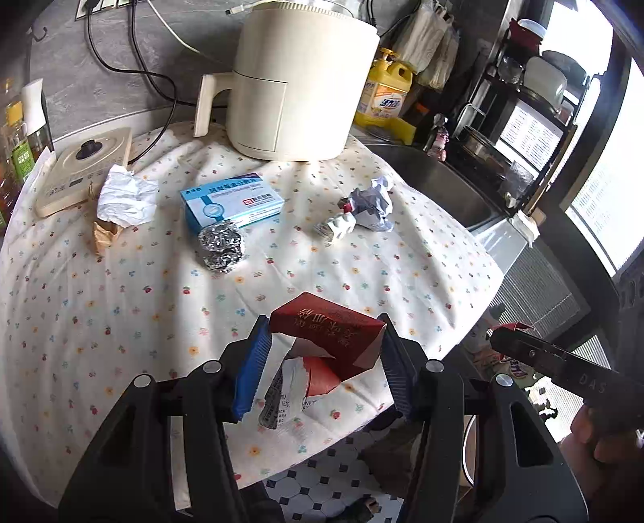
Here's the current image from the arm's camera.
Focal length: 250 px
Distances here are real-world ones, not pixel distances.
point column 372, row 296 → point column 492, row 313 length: 32in
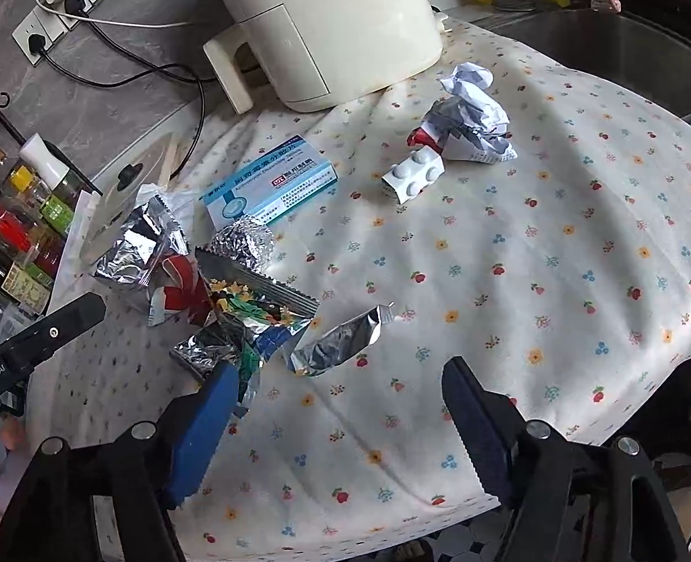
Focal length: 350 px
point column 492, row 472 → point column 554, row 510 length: 1in
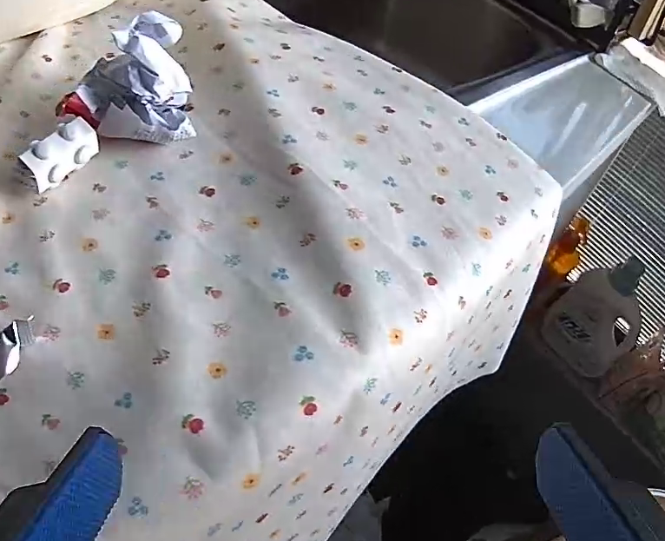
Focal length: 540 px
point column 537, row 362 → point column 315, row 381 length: 34in
